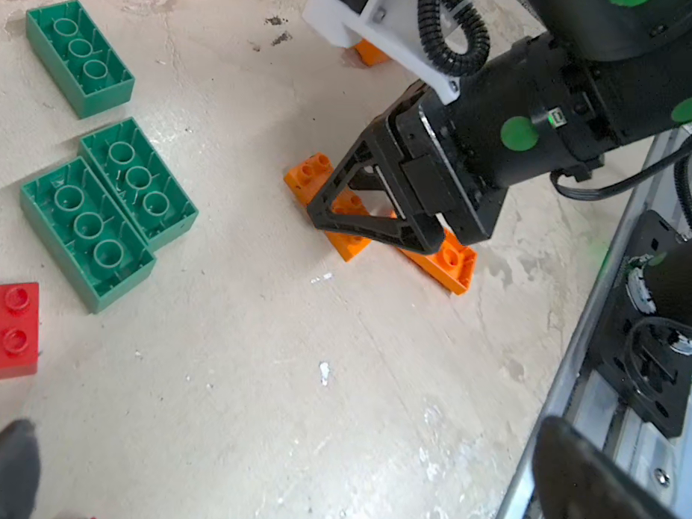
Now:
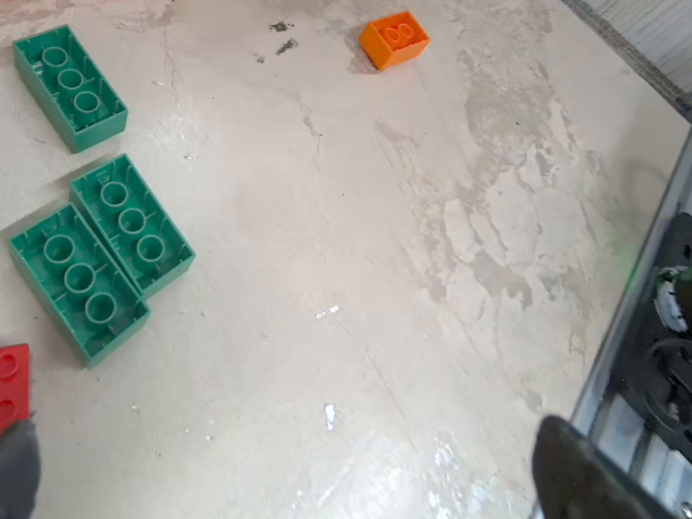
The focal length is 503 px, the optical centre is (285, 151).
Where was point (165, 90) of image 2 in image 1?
[167, 69]
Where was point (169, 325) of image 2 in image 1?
[171, 280]
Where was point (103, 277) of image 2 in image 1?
[110, 227]
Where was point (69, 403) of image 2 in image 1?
[75, 346]
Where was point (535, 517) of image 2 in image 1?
[520, 481]
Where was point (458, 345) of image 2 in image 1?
[445, 316]
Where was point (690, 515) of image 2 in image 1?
[663, 481]
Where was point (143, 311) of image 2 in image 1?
[149, 259]
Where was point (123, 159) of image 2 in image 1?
[130, 122]
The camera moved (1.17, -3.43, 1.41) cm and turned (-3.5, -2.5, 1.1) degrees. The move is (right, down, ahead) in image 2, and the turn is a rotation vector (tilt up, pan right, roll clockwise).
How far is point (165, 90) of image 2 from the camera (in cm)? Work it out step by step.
Same point in image 1: (167, 69)
Lens distortion: small
Without the rotation = (167, 69) rotated by (3.5, 2.5, -1.1) degrees = (187, 40)
Shift in y = 40 - 90 = -50 px
Pixels from centre = 40 - 151 = -111 px
Depth = (focal length * move down - pixels from centre * move ahead) / shift = (503 * (-3.43) - (-111) * 1.41) / (-50) = (-1725.29 - (-156.51)) / (-50) = -1568.78 / (-50) = 31.4 cm
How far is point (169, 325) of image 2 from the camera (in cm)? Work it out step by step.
Same point in image 1: (171, 280)
Lens distortion: small, but non-square pixels can throw off triangulation
Depth by eye ≈ 25.2 cm
